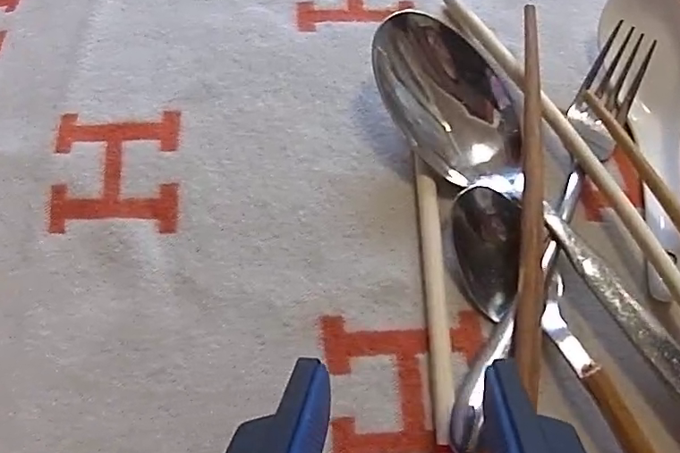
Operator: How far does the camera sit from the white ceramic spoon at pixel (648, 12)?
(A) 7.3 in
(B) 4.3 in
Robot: A
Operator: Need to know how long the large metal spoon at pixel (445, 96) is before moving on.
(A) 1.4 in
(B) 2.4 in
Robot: B
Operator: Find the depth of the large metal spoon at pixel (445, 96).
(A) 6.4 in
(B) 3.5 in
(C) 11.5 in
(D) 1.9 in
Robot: A
